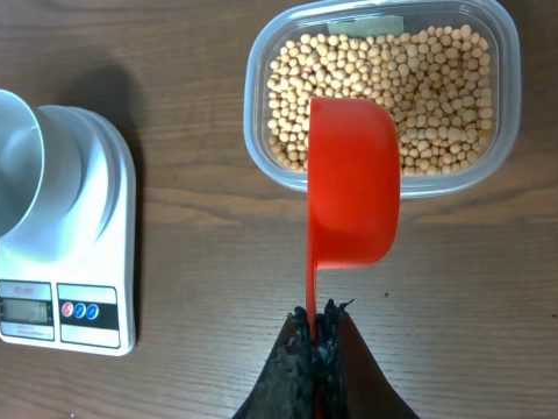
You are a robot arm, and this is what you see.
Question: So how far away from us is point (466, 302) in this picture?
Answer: 25.6 cm.

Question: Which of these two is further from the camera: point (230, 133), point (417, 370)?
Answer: Point (230, 133).

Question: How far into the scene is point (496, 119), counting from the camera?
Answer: 20.3 cm.

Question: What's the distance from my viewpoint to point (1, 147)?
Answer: 35.1 cm.

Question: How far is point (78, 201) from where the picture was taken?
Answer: 32.8 cm.

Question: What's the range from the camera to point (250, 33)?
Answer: 32.6 cm.

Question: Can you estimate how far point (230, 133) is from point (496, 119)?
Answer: 20.6 cm.

